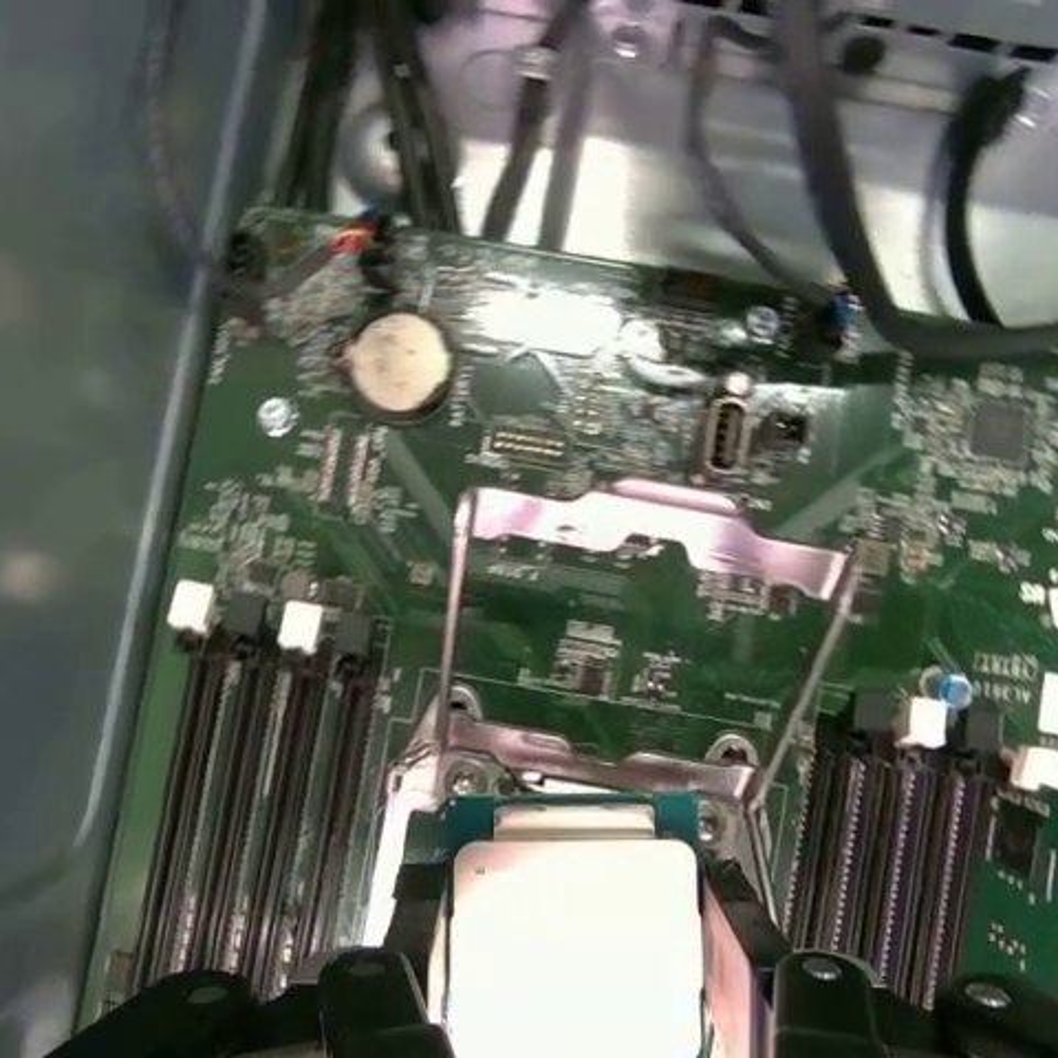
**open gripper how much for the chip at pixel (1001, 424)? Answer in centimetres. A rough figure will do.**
1

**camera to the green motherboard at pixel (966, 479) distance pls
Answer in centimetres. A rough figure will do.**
18

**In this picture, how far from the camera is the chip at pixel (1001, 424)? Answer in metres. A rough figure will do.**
0.18

